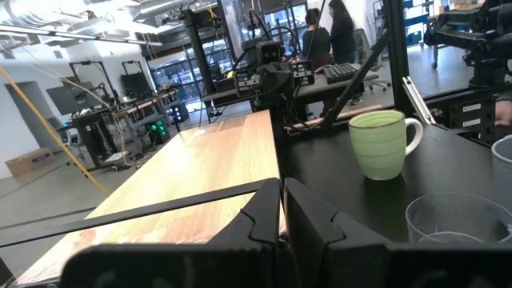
> What's the along-axis gap between the gripper tips and the cup seen at (378, 127) (cm)? Roughly is fine. Answer in JSON.
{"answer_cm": 29}
> You're trying to reach the cup seen at (378, 127). Move left or right? Answer in JSON.
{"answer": "right"}
